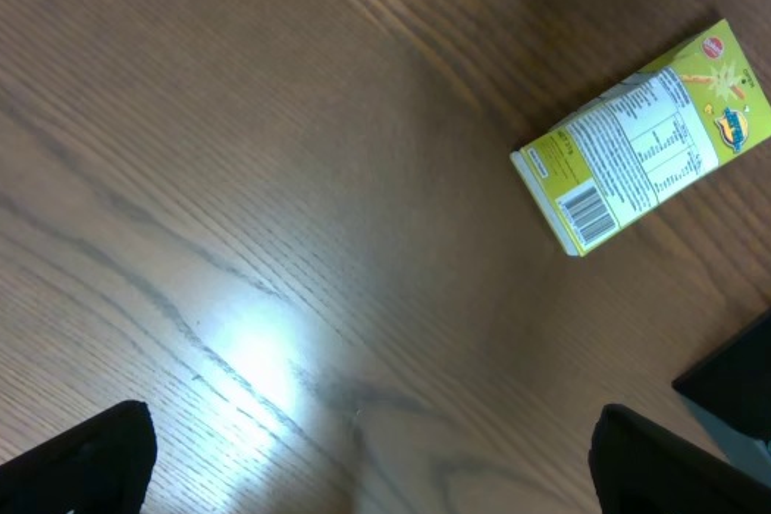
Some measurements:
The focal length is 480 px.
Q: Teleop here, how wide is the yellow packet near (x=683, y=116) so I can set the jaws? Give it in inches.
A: ~3.0 in.
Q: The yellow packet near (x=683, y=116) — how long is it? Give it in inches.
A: ~6.0 in.
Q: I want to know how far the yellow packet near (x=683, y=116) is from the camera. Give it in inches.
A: ~11.3 in.
